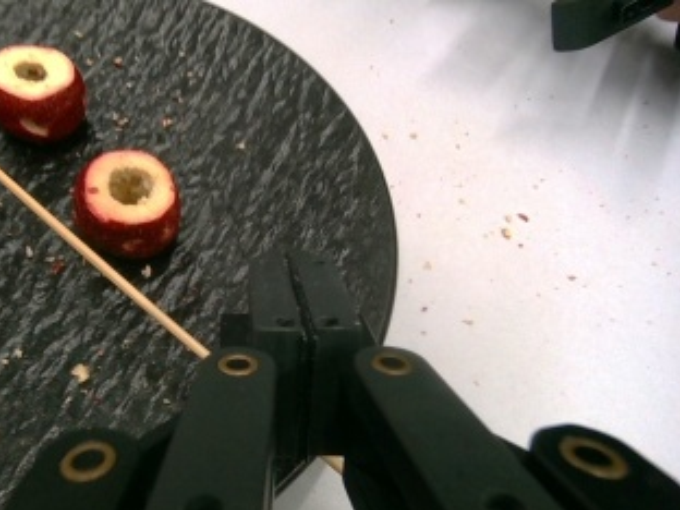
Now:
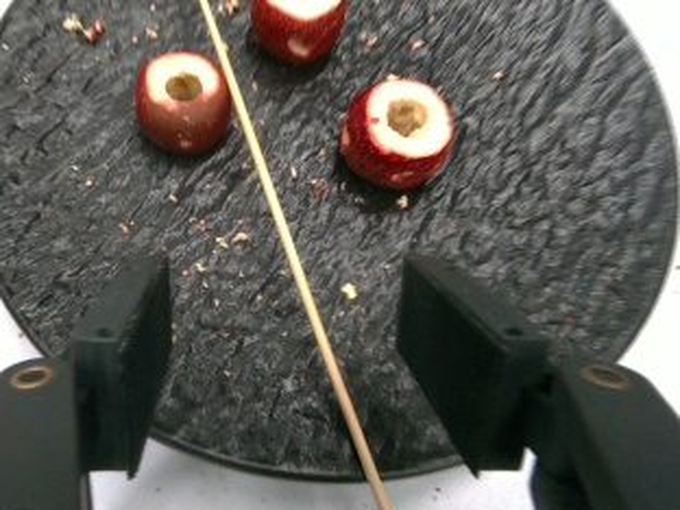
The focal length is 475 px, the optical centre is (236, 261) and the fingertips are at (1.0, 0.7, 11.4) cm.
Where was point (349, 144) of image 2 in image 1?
[76, 217]
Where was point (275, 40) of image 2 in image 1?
[11, 121]
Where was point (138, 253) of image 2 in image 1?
out of view
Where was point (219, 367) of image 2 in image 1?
out of view
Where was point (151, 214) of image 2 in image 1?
out of view
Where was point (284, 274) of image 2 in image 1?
[7, 363]
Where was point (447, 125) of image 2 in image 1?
[170, 190]
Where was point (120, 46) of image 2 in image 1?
out of view
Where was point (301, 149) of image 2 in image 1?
[41, 227]
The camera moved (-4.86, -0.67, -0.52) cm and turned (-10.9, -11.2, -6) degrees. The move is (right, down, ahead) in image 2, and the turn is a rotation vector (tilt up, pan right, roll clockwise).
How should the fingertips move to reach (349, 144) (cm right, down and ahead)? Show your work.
Same point in image 1: (76, 217)
Lens distortion: small
Corrected for the turn = (76, 217) rotated by (10.9, 11.2, 6) degrees = (180, 115)
Disparity in x = 180 − 349 = -169 px
Pixels from centre = 180 − 236 = -56 px
Depth = (focal length × move right − pixels from centre × move ahead) ÷ disparity = (475 × (-4.86) − (-56) × (-0.52)) ÷ (-169) = (-2308.5 − 29.12) ÷ (-169) = -2337.62 ÷ (-169) = 13.8 cm
Right of the camera = (x − centre x) × depth ÷ focal length = (349 − 236) × 13.8 ÷ 475 = 3.3 cm
Down from the camera = (y − centre y) × depth ÷ focal length = (144 − 261) × 13.8 ÷ 475 = -3.4 cm
Offset = (right, down, depth) − fingertips = (3.3, -3.4, 13.8) − (1.0, 0.7, 11.4) = (2.3, -4.1, 2.4) cm
Between the fingers? no
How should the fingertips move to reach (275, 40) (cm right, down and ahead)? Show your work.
Same point in image 1: (11, 121)
Lens distortion: small
Corrected for the turn = (11, 121) rotated by (10.9, 11.2, 6) degrees = (124, 10)
Disparity in x = 124 − 275 = -151 px
Pixels from centre = 124 − 236 = -112 px
Depth = (focal length × move right − pixels from centre × move ahead) ÷ disparity = (475 × (-4.86) − (-112) × (-0.52)) ÷ (-151) = (-2308.5 − 58.24) ÷ (-151) = -2366.74 ÷ (-151) = 15.7 cm
Right of the camera = (x − centre x) × depth ÷ focal length = (275 − 236) × 15.7 ÷ 475 = 1.3 cm
Down from the camera = (y − centre y) × depth ÷ focal length = (40 − 261) × 15.7 ÷ 475 = -7.3 cm
Offset = (right, down, depth) − fingertips = (1.3, -7.3, 15.7) − (1.0, 0.7, 11.4) = (0.3, -8.0, 4.3) cm
Between the fingers? no
